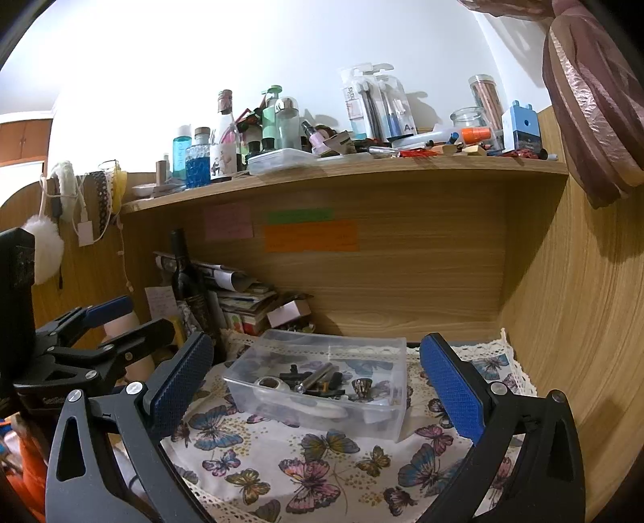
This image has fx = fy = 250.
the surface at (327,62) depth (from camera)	41.7cm
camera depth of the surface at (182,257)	42.4cm
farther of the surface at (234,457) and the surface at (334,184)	the surface at (334,184)
